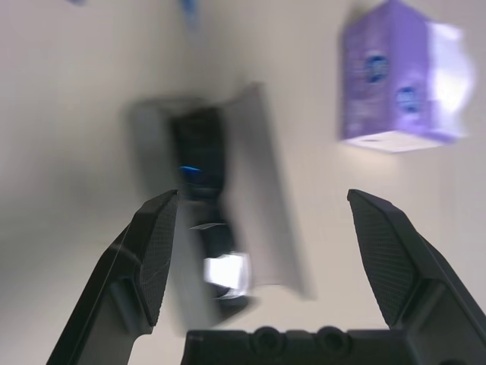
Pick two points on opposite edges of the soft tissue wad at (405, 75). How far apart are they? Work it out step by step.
Physical size ≈ 11.7 cm
Edge pixels: (344, 75), (473, 76)
Size in pixels = √((473 − 344)² + (76 − 75)²) = 129 px
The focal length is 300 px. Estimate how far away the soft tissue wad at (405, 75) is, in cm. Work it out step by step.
Depth = focal length × physical size ÷ size in pixels = 300 × 11.7 ÷ 129 = 27.2 cm
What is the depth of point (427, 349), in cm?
7.9
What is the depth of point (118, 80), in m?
0.207
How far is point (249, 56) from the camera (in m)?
0.260
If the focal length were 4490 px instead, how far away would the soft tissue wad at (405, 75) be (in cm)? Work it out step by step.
Depth = focal length × physical size ÷ size in pixels = 4490 × 11.7 ÷ 129 = 407.2 cm
